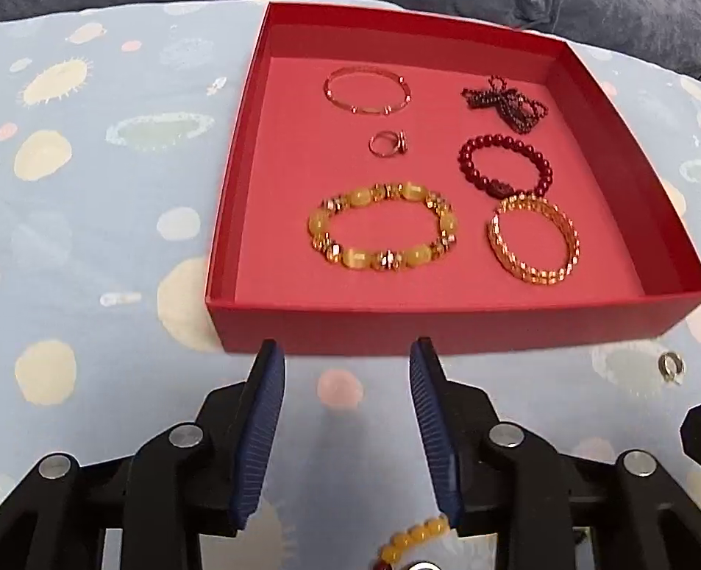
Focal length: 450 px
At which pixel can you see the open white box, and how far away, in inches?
I don't see any open white box in this image.
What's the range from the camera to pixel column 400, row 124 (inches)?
Along the camera's viewing axis, pixel column 400, row 124 is 11.3 inches out.
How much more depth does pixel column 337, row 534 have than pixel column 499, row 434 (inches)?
Relative to pixel column 499, row 434, pixel column 337, row 534 is further back by 3.2 inches.
